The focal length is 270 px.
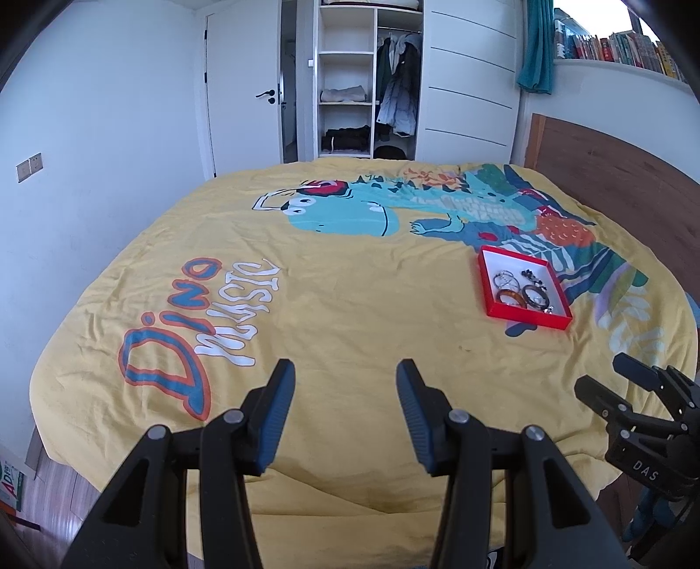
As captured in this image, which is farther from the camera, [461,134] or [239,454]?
[461,134]

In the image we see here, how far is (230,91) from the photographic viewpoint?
1.56 metres

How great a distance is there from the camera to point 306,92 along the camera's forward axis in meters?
1.53

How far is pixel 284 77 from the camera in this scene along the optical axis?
1.57 meters

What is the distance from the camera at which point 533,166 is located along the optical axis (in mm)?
1242

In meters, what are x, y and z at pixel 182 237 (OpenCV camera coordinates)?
(-0.492, -0.175, 0.685)

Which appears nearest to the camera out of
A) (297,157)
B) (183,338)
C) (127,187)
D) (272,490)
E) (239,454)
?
(239,454)

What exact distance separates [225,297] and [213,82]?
2291mm

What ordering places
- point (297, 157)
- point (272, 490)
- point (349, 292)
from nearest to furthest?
point (272, 490) → point (349, 292) → point (297, 157)

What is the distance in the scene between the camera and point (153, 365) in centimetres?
34.4

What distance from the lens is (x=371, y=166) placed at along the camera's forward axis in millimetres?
1190

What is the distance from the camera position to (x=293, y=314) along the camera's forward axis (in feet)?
1.52

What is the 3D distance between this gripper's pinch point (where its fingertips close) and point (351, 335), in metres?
0.30

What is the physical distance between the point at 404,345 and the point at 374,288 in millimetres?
151

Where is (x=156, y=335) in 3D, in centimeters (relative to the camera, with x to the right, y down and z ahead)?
(-34.3, 7.3, 39.5)

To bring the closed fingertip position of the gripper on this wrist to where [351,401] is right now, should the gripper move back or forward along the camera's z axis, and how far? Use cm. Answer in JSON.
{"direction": "forward", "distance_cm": 20.6}

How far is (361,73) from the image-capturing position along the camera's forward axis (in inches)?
61.13

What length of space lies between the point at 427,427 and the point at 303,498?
0.24 metres

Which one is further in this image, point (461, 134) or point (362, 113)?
point (362, 113)

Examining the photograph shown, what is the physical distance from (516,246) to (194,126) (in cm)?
257.7

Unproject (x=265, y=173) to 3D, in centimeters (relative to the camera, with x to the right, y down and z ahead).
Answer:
(-39.7, -60.0, 118.5)

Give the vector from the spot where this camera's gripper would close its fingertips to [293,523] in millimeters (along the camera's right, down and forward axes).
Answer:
(-53, 193, 62)

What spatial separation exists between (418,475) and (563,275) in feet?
2.08

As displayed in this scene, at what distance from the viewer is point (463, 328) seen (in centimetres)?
44.1

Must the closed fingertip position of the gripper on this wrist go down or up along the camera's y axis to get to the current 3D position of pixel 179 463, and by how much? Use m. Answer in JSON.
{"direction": "down", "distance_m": 0.019}

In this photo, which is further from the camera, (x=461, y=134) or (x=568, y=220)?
(x=461, y=134)
